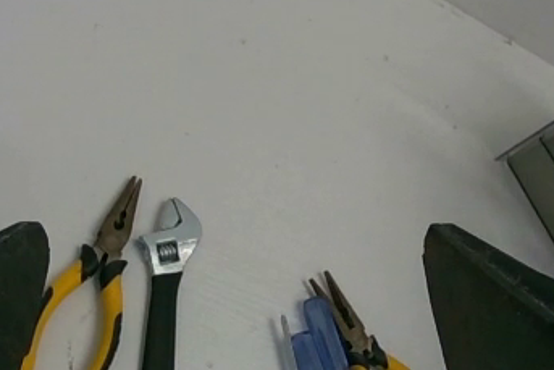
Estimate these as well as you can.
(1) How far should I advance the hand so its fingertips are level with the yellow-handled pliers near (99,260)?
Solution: 13.9 cm
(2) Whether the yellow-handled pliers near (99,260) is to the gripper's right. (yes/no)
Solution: No
